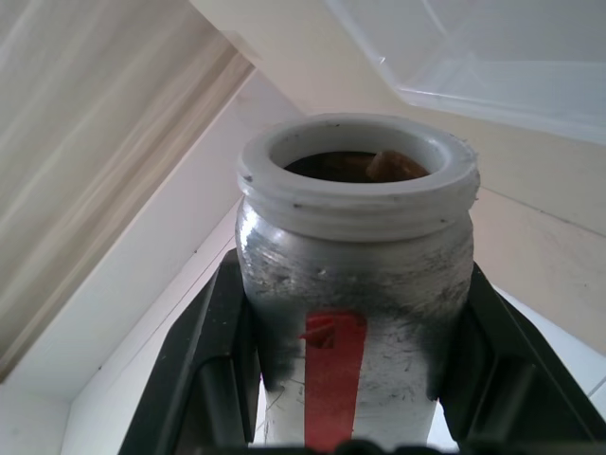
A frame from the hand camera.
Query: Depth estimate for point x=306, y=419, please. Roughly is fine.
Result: 8 centimeters
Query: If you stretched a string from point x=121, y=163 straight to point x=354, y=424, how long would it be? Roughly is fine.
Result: 106 centimeters
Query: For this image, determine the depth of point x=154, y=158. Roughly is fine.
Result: 103 centimeters
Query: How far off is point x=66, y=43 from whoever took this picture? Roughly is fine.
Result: 84 centimeters
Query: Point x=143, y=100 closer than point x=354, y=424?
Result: no
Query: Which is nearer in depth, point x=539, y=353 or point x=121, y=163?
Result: point x=539, y=353
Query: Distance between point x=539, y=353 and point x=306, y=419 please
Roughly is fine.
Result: 4 centimeters
